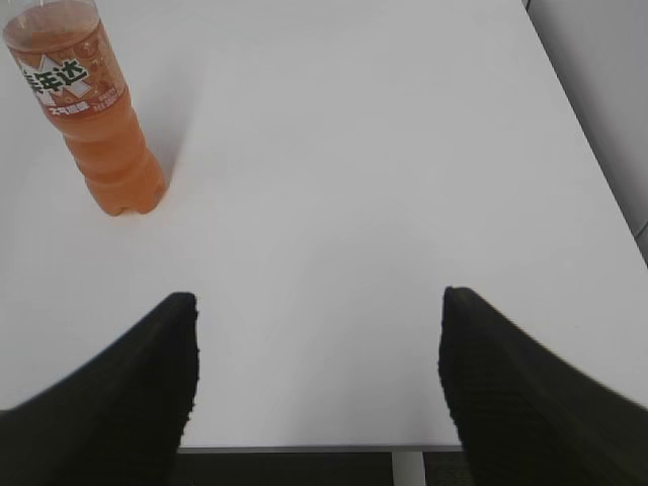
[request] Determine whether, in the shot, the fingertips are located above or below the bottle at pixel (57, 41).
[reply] below
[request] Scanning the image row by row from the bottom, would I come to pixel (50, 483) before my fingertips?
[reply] yes
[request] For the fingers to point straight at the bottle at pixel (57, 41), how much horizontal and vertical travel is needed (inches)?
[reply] left 6.5 and up 1.9
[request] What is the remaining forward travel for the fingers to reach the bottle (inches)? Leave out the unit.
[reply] 9.8
